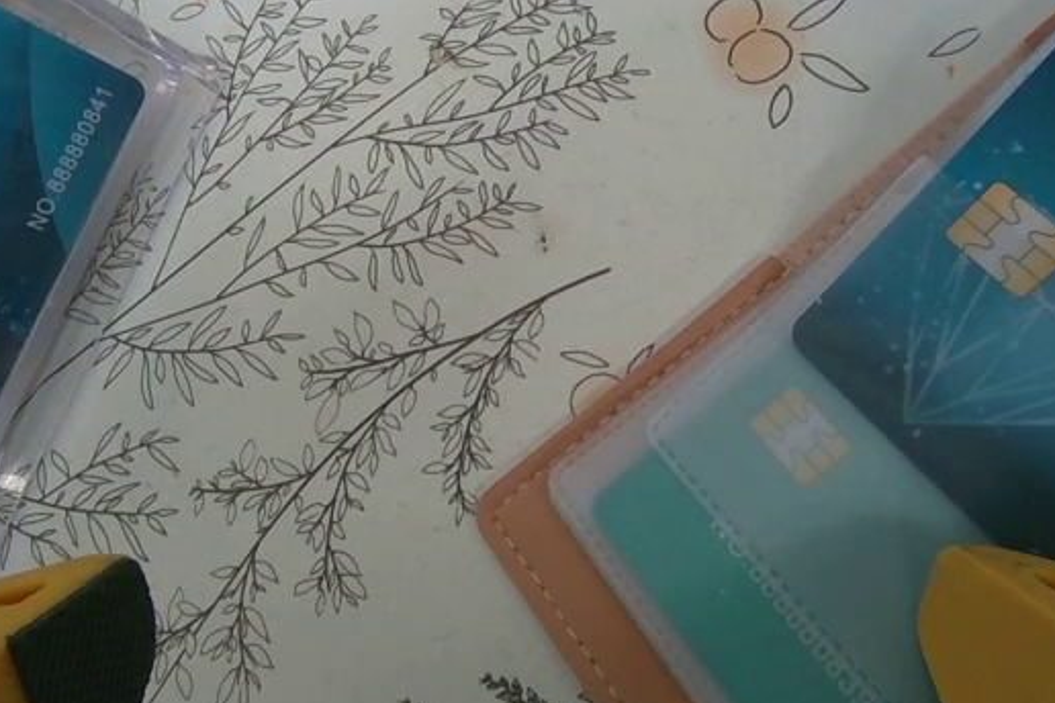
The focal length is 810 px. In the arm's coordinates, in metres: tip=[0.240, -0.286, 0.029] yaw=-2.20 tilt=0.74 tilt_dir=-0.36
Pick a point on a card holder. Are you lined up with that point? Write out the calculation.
Card holder: at (579, 571)
Spot straight below the gripper: (571, 578)
Offset right in the image ~ 0.002 m
Offset up in the image ~ 0.001 m
Image right, in the arm's axes = (cos(yaw), sin(yaw)) = (cos(-2.20), sin(-2.20)) = (-0.589, -0.808)
Image up, in the arm's axes = (-sin(yaw), cos(yaw)) = (0.808, -0.589)
Move = offset right * image right + offset up * image up = 0.002 * (-0.589, -0.808) + 0.001 * (0.808, -0.589) = (0.000, -0.002) m
New position = tip + move = (0.240, -0.286) + (0.000, -0.002) = (0.240, -0.288) m
Distance to move = sqrt(0.000**2 + (-0.002)**2) = 0.002 m
Lined up (within 0.02 m)? 0.002 < 0.02, so yes
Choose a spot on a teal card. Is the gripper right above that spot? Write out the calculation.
Teal card: at (755, 558)
Spot straight below the gripper: (571, 578)
Offset right in the image ~ 0.025 m
Offset up in the image ~ 0.002 m
Image right, in the arm's axes = (cos(yaw), sin(yaw)) = (cos(-2.20), sin(-2.20)) = (-0.589, -0.808)
Image up, in the arm's axes = (-sin(yaw), cos(yaw)) = (0.808, -0.589)
Move = offset right * image right + offset up * image up = 0.025 * (-0.589, -0.808) + 0.002 * (0.808, -0.589) = (-0.013, -0.021) m
New position = tip + move = (0.240, -0.286) + (-0.013, -0.021) = (0.227, -0.307) m
Distance to move = sqrt((-0.013)**2 + (-0.021)**2) = 0.025 m
Lined up (within 0.02 m)? 0.025 >= 0.02, so no
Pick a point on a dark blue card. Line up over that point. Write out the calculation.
Dark blue card: at (1037, 311)
Spot straight below the gripper: (571, 578)
Offset right in the image ~ 0.060 m
Offset up in the image ~ 0.030 m
Image right, in the arm's axes = (cos(yaw), sin(yaw)) = (cos(-2.20), sin(-2.20)) = (-0.589, -0.808)
Image up, in the arm's axes = (-sin(yaw), cos(yaw)) = (0.808, -0.589)
Move = offset right * image right + offset up * image up = 0.060 * (-0.589, -0.808) + 0.030 * (0.808, -0.589) = (-0.011, -0.066) m
New position = tip + move = (0.240, -0.286) + (-0.011, -0.066) = (0.229, -0.352) m
Distance to move = sqrt((-0.011)**2 + (-0.066)**2) = 0.067 m
Lined up to begin with (within 0.02 m)? 0.067 >= 0.02, so no
